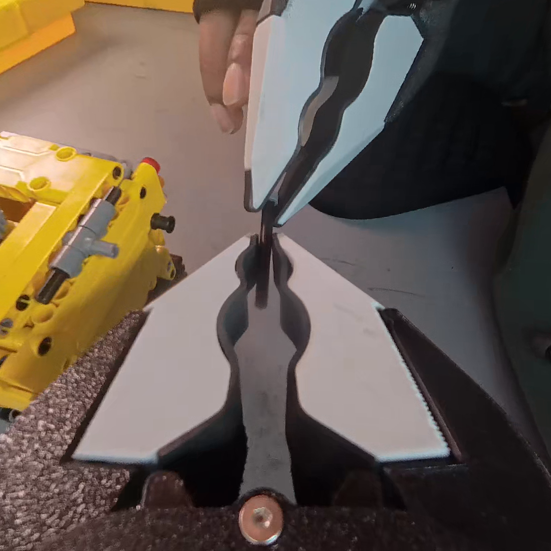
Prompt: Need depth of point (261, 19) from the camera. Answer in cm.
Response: 13.3 cm

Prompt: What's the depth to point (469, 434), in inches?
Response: 2.7 in

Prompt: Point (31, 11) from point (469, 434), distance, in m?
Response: 0.423 m

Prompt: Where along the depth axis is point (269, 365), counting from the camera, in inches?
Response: 8.1 in

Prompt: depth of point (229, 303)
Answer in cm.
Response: 9.9 cm

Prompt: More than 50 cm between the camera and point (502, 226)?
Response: no

